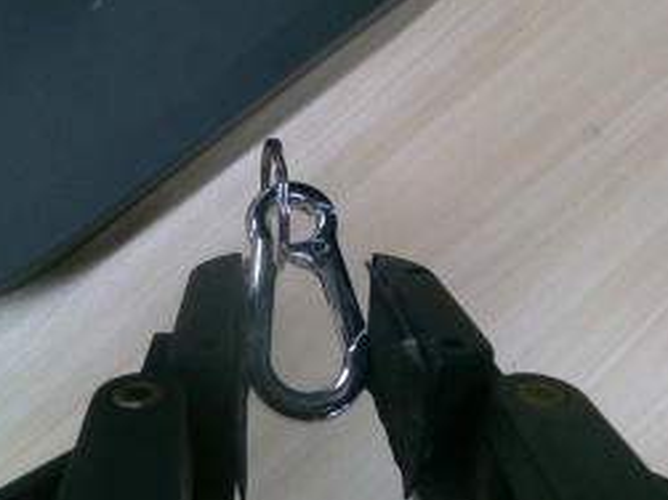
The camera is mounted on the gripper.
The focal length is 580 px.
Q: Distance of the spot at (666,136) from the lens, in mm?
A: It's about 227 millimetres away.
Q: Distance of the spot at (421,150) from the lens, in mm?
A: It's about 202 millimetres away.
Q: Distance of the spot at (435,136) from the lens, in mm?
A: It's about 203 millimetres away.
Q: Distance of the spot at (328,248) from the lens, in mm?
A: It's about 119 millimetres away.
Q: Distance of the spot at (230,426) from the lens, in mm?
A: It's about 76 millimetres away.
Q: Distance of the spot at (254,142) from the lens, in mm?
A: It's about 187 millimetres away.
